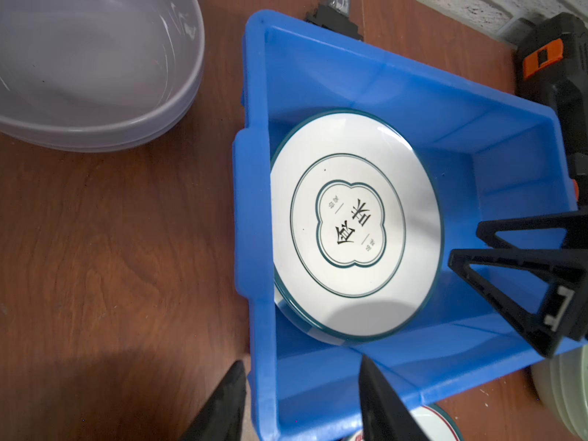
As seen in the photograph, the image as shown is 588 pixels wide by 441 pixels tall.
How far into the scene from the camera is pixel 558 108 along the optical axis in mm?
400

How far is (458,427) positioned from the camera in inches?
11.27

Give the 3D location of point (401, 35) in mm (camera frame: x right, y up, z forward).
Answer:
(157, 251, 363)

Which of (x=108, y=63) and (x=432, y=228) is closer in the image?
(x=108, y=63)

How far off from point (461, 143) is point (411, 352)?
26.9cm

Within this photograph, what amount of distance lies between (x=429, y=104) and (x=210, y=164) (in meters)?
0.222

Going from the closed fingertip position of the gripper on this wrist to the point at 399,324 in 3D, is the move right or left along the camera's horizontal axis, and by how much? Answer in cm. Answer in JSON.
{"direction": "right", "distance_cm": 9.4}

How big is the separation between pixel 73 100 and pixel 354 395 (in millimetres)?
288

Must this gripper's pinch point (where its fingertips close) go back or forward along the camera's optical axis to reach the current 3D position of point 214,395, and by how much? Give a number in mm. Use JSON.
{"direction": "back", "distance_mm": 18}

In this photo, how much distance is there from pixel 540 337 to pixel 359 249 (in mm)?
141

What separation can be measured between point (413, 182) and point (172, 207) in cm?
24.2

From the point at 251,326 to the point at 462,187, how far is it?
0.355 metres

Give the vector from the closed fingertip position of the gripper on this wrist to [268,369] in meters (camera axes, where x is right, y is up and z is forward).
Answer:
(-0.016, -0.019, 0.036)

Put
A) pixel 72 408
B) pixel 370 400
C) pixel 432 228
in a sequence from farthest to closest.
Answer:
pixel 432 228
pixel 72 408
pixel 370 400

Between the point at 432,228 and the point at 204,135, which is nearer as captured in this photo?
the point at 204,135

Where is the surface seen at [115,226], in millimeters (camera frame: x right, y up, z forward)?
(-139, -4, 200)

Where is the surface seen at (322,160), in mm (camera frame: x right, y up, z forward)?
(27, 52, 234)

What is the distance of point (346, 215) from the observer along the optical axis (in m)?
0.239

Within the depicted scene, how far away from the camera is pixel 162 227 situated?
211mm

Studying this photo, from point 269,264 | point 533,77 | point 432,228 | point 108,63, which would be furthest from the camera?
point 533,77

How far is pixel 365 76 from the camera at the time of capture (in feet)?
0.676

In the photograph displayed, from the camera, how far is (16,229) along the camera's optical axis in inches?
7.08

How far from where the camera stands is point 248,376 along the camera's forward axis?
0.447 feet

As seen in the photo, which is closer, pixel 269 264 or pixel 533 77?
pixel 269 264

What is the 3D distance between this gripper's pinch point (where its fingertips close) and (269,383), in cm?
4.7

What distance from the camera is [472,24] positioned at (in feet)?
1.529

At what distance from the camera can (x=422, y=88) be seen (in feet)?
0.729
